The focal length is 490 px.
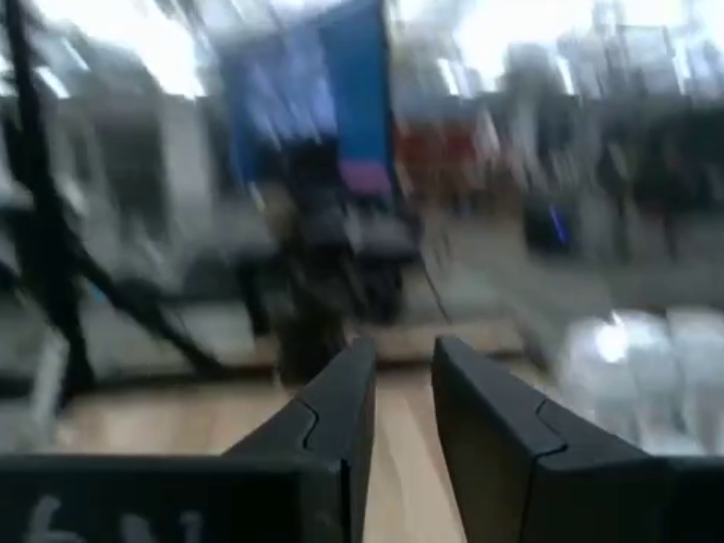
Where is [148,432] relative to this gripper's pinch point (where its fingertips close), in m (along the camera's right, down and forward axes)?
(-0.321, 0.214, 0.598)

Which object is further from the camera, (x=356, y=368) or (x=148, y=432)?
(x=148, y=432)

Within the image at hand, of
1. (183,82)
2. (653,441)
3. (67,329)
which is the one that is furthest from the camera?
(183,82)

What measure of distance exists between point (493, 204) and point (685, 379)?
2.256m

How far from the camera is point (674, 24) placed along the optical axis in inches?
93.93

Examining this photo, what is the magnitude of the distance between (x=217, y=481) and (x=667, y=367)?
0.383m

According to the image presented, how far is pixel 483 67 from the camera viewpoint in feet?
7.810

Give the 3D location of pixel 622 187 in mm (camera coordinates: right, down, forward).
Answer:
(1345, -433, 2532)

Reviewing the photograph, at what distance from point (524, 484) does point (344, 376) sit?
3.3 centimetres

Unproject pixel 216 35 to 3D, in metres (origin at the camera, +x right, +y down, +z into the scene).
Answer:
(-0.369, -0.598, 1.243)

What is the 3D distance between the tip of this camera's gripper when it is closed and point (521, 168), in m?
2.582

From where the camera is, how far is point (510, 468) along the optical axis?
71mm

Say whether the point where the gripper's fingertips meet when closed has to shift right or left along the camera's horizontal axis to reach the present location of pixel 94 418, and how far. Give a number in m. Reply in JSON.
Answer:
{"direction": "left", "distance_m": 0.426}

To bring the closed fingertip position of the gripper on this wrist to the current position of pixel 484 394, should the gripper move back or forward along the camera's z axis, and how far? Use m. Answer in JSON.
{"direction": "back", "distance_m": 0.029}

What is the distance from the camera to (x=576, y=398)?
36.0cm

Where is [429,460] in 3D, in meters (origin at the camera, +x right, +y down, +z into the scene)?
(0.085, 0.239, 0.618)

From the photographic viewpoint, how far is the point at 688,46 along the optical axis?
7.926 feet

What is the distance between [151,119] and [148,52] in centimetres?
21.6

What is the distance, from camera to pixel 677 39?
2.408 m

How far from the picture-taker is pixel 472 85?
2.400 metres

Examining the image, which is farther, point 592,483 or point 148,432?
point 148,432

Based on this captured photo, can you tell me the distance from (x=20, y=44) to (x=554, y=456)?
0.962 m

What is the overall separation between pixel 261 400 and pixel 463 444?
0.750 metres

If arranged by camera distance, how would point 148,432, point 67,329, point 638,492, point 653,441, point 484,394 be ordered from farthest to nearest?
point 67,329 → point 148,432 → point 653,441 → point 484,394 → point 638,492

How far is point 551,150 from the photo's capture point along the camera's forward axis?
2499mm

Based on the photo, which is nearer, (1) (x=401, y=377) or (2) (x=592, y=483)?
(2) (x=592, y=483)

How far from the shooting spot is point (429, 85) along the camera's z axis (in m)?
2.384
